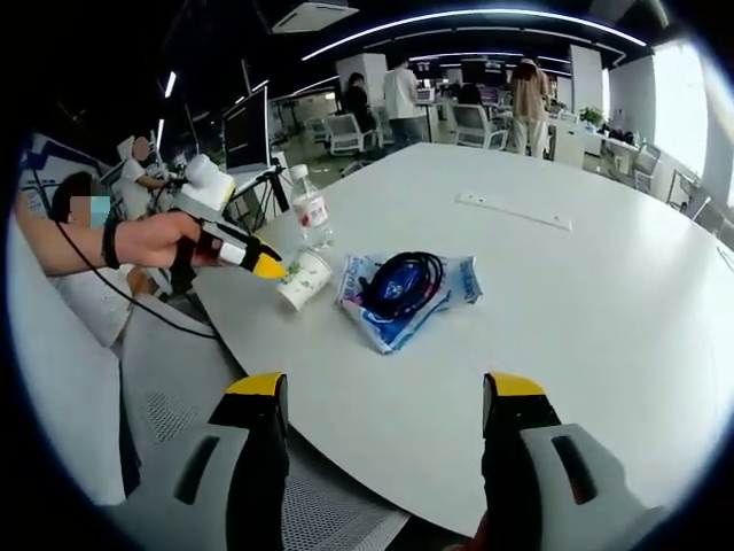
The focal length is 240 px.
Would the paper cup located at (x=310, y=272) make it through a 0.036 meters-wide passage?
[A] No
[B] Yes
[A]
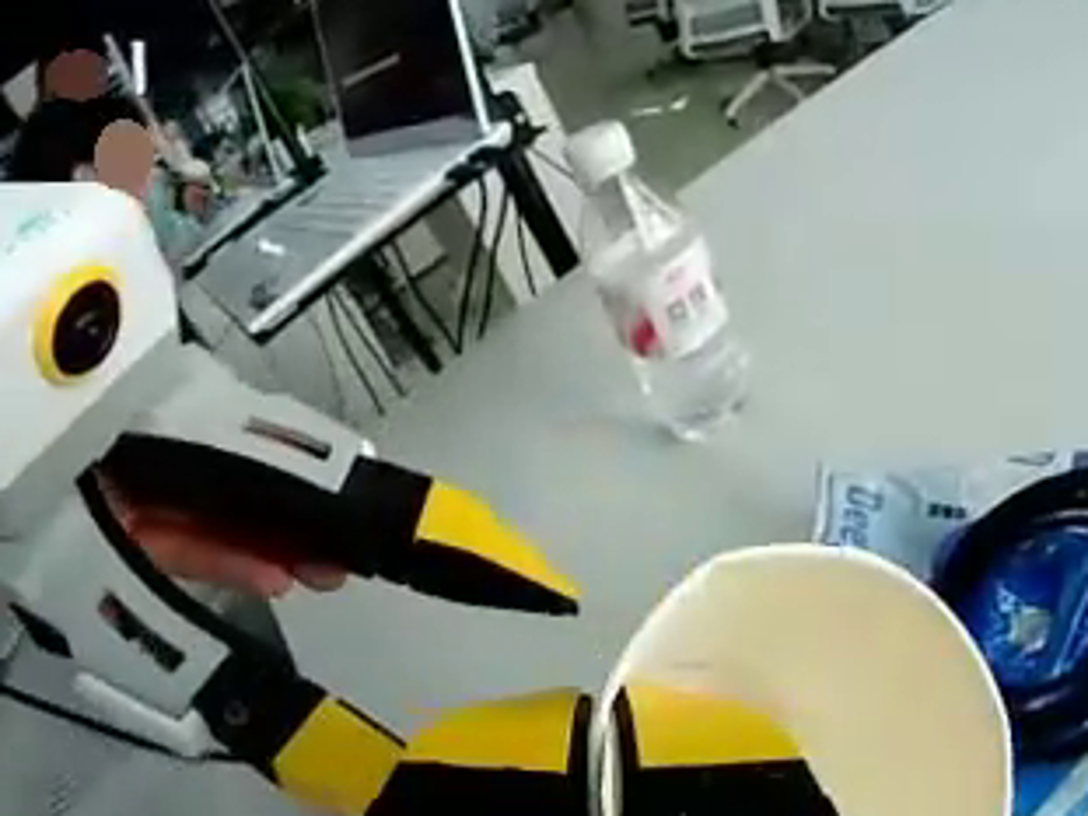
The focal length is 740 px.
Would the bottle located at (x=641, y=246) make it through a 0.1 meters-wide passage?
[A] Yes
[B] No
[A]
